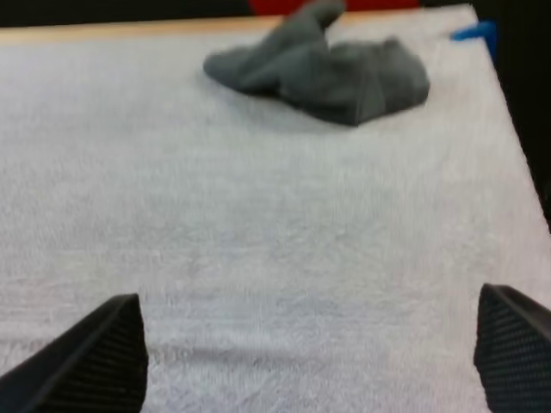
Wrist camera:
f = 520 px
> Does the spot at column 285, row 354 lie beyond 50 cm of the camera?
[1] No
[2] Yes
1
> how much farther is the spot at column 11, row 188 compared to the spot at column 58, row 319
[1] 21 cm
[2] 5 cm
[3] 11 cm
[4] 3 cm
3
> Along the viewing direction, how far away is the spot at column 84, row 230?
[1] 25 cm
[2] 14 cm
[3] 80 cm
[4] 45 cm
4
